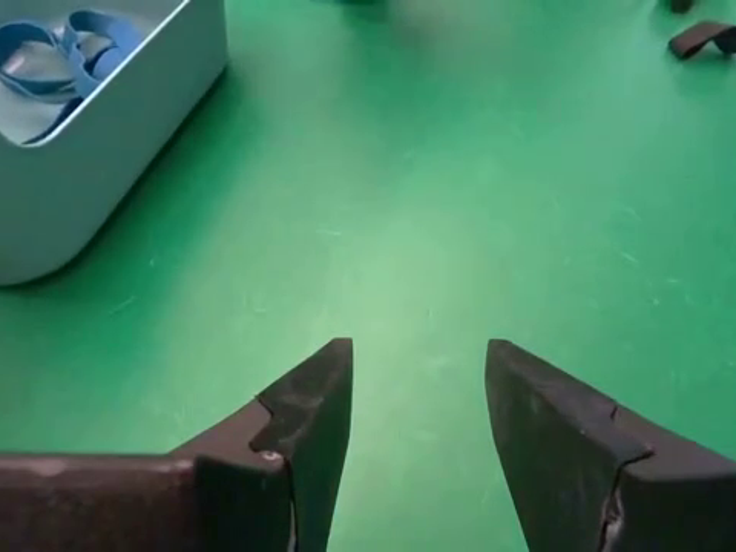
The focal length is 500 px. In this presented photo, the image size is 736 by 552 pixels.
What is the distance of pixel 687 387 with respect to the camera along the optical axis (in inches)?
9.28

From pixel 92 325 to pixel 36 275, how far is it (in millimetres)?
42

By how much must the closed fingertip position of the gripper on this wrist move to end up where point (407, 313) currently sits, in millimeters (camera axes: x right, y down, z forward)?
(10, -1, 146)

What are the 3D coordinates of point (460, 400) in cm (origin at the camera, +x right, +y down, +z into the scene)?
(4.3, 5.8, 23.0)

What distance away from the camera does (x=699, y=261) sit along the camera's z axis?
0.906 feet

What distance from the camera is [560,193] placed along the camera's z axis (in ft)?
0.993

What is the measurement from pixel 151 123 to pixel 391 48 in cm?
19.4

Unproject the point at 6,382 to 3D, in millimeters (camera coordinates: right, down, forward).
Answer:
(-171, 50, 233)

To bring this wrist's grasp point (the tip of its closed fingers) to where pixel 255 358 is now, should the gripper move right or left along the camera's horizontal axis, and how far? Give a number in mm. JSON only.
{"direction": "left", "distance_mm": 65}

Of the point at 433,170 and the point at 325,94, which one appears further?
the point at 325,94

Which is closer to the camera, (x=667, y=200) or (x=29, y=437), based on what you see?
(x=29, y=437)

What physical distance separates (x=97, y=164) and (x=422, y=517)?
0.751 ft

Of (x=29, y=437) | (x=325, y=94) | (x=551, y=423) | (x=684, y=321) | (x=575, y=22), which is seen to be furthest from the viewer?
(x=575, y=22)

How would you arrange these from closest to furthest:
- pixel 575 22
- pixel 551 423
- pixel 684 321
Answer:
pixel 551 423, pixel 684 321, pixel 575 22

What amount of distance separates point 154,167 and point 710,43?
16.86 inches

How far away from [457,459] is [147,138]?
0.797 ft

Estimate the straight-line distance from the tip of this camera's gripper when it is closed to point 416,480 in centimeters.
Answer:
12.2

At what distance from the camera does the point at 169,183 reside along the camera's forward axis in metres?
0.304

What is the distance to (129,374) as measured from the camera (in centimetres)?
23.6

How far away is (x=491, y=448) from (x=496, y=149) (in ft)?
0.631

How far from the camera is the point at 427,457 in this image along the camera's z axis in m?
0.216

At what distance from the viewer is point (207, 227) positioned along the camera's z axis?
0.939 feet

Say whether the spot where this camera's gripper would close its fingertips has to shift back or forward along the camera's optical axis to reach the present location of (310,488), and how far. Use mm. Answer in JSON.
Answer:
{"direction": "back", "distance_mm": 41}

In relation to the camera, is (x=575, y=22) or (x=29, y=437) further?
(x=575, y=22)

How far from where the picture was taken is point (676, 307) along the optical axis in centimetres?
26.0

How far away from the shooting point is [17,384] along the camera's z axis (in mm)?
233

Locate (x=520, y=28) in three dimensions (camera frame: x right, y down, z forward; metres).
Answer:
(0.123, -0.199, 0.398)
